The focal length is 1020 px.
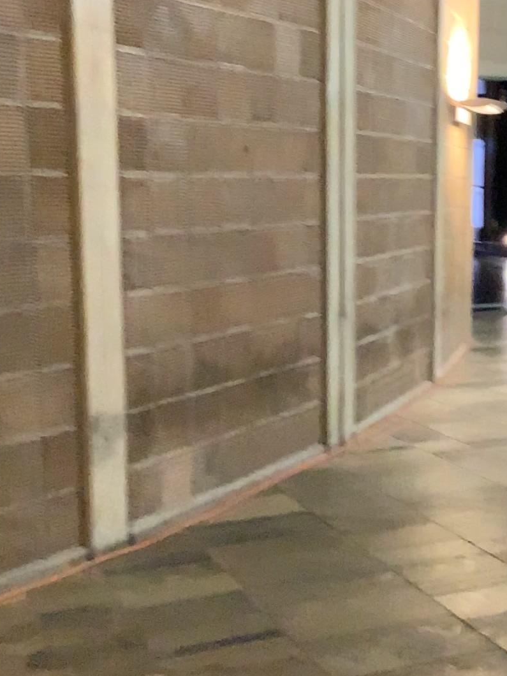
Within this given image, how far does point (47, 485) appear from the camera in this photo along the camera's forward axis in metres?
4.06

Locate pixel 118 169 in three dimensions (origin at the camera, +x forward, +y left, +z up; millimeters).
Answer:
(4206, 553, 693)

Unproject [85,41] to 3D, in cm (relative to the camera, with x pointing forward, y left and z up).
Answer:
(396, 65, 115)

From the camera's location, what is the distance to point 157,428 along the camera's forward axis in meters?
4.54

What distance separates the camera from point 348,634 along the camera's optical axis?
3442 mm

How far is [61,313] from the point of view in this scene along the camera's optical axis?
4.02m

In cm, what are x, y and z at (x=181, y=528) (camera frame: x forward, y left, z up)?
(457, 32, -85)

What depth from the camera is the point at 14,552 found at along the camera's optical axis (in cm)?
397

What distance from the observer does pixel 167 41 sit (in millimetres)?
4398

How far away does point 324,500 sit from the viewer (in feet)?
16.3

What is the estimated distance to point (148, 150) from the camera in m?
4.35

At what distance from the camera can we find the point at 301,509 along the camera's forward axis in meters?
4.82
